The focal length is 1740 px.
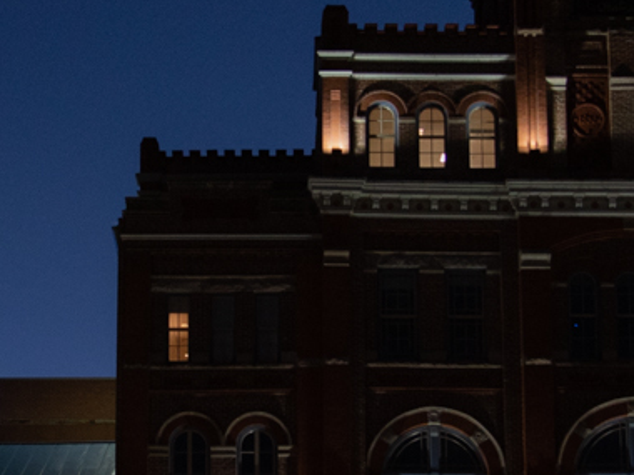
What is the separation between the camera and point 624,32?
52041 mm

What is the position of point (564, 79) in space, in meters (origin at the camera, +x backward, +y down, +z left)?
(-51.54, -4.66, -7.25)

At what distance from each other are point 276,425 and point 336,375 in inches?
90.3

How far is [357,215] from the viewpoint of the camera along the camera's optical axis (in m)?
50.2

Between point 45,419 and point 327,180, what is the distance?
1601cm

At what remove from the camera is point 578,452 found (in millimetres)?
49322

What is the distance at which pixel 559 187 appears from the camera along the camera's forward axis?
49.9 m

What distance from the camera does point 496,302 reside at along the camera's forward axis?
166 feet

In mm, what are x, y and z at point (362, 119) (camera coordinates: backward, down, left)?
(-51507, -3505, -1348)

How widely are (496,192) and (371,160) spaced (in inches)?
154

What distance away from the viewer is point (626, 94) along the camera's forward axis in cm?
5185

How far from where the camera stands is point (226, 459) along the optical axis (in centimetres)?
4950

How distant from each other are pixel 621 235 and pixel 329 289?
859 centimetres

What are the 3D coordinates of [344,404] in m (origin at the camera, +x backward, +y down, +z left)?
(-49.11, 4.68, -0.76)

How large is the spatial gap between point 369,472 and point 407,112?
35.2 feet

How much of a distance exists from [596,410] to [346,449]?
711 cm

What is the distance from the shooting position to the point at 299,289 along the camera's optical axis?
166ft

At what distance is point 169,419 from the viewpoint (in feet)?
163
